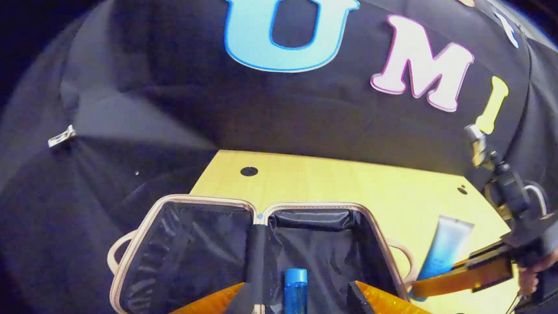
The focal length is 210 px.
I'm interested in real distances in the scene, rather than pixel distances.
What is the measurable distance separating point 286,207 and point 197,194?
0.277 meters

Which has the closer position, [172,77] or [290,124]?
[172,77]

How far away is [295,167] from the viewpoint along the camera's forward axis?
0.688 metres

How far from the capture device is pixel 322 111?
1.788ft

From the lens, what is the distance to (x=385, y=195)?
22.48 inches

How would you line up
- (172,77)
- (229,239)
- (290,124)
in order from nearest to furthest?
(229,239)
(172,77)
(290,124)

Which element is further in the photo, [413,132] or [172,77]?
[413,132]

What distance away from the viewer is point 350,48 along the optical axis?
0.425 m

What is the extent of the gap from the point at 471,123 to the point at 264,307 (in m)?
0.890

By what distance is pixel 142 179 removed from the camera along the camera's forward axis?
1.939ft

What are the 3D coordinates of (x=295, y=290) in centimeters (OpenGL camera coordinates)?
(1.8, -22.2, -25.4)

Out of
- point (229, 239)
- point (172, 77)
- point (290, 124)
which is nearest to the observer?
point (229, 239)

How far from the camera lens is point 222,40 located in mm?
405

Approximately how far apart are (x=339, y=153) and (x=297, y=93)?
0.256 metres

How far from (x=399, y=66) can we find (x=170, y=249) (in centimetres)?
68.4

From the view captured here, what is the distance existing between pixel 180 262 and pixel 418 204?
65.0 centimetres

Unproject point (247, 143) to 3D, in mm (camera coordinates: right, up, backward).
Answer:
(-94, 47, -614)

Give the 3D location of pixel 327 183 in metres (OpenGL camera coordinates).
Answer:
(0.146, -0.087, -0.620)

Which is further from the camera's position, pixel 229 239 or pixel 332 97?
pixel 332 97

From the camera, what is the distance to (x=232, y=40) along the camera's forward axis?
15.88 inches

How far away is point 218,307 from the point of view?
8.1 centimetres

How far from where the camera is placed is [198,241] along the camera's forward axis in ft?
1.058

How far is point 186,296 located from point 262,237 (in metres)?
0.171
